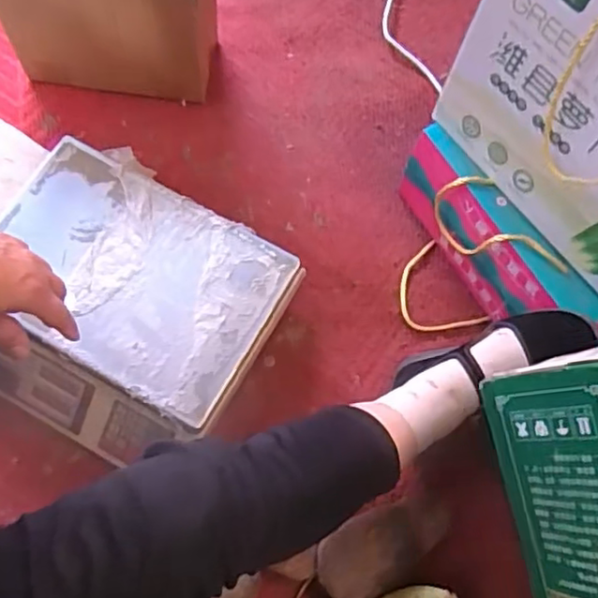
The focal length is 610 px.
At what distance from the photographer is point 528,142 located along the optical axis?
2.156 feet

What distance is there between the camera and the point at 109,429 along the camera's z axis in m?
0.696

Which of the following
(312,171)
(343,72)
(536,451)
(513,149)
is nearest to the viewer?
(536,451)

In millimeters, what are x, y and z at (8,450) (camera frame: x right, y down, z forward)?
(-344, 179, 709)

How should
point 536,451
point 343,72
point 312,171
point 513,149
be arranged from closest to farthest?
point 536,451, point 513,149, point 312,171, point 343,72

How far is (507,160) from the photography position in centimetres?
69.8

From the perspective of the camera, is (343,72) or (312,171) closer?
(312,171)

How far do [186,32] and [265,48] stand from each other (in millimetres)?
229

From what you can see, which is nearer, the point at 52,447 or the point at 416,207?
the point at 52,447

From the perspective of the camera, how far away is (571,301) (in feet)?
2.263

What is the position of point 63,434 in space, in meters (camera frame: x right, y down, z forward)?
(-0.283, 0.162, 0.721)

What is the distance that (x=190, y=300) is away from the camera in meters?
0.690

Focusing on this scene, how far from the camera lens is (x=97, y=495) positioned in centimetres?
41.6

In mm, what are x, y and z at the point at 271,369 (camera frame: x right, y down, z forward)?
(-37, 91, 787)

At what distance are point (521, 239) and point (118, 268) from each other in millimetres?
461

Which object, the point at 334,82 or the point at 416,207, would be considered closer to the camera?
the point at 416,207

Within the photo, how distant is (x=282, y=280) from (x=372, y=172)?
264 millimetres

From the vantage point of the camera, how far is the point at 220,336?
679mm

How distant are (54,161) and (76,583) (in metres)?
0.527

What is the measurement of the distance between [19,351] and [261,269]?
1.019ft

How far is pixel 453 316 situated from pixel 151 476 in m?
0.502

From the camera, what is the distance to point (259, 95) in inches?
36.94

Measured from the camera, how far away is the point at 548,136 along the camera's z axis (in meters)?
0.629
